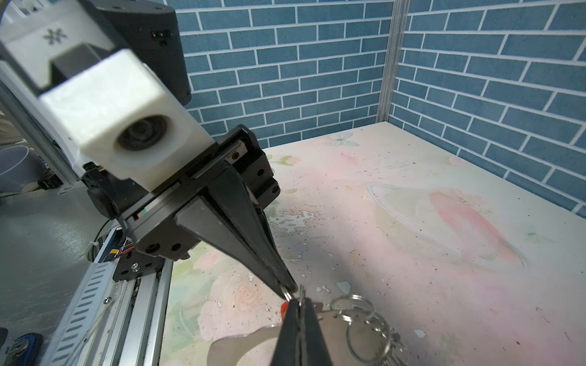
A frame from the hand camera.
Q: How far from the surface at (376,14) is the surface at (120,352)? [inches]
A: 36.1 inches.
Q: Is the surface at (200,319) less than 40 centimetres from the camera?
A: Yes.
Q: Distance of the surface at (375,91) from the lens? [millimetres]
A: 763 millimetres.
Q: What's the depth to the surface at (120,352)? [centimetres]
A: 26.2 centimetres.
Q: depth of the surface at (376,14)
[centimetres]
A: 63.0 centimetres.
